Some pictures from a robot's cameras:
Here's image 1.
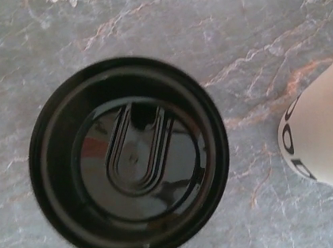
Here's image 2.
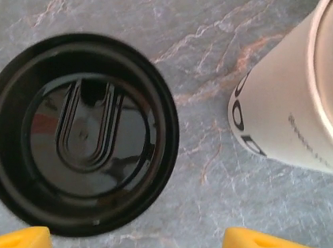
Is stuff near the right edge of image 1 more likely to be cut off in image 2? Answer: no
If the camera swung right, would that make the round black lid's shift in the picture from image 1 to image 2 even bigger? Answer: yes
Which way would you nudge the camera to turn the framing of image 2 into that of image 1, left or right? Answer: left
